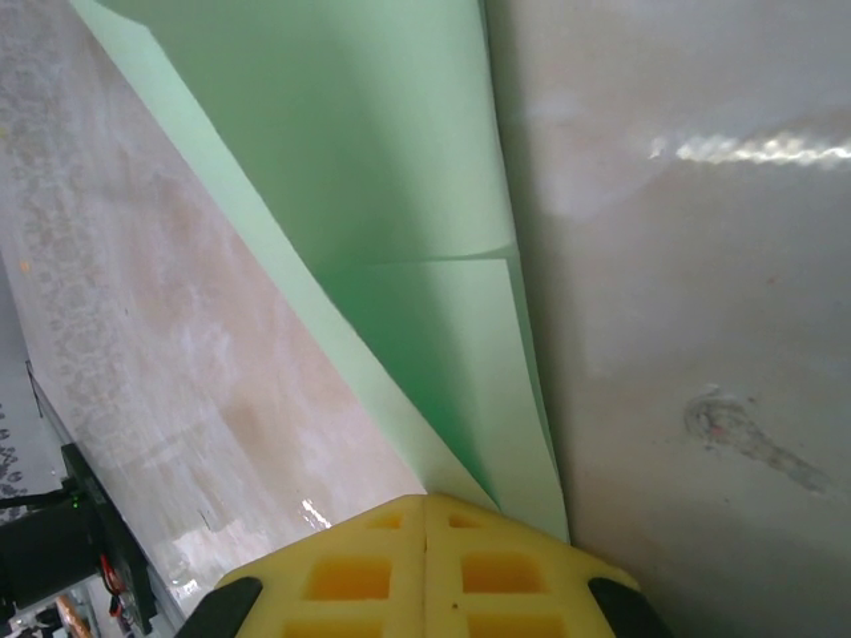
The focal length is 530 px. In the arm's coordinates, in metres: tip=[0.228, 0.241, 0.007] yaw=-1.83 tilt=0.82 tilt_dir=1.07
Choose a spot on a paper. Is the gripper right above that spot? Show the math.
Paper: pixel (333, 122)
Where the gripper would land: (434, 519)
Offset right in the image: about -0.016 m
Offset up in the image: about 0.068 m
Image right, in the arm's axes = (cos(yaw), sin(yaw)) = (cos(-1.83), sin(-1.83)) = (-0.256, -0.967)
Image up, in the arm's axes = (-sin(yaw), cos(yaw)) = (0.967, -0.256)
Move = offset right * image right + offset up * image up = -0.016 * (-0.256, -0.967) + 0.068 * (0.967, -0.256) = (0.070, -0.002) m
Target = tip + move = (0.228, 0.241) + (0.070, -0.002) = (0.298, 0.239) m
Length of the move = sqrt(0.070^2 + (-0.002)^2) = 0.070 m
Lined up (within 0.02 m)? 0.070 >= 0.02, so no
